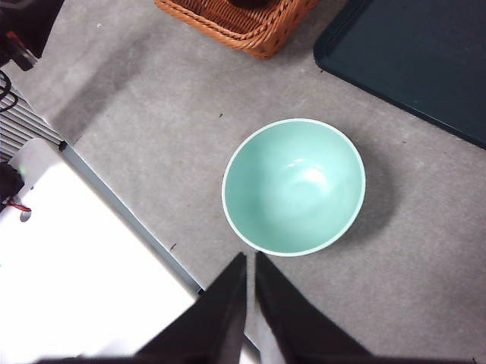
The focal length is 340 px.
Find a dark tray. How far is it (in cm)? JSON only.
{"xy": [414, 57], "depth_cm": 33.6}
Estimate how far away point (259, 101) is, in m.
0.387
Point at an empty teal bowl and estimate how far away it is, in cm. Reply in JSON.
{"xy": [293, 186], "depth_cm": 33.0}
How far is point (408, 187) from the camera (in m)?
0.301
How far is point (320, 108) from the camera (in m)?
0.357
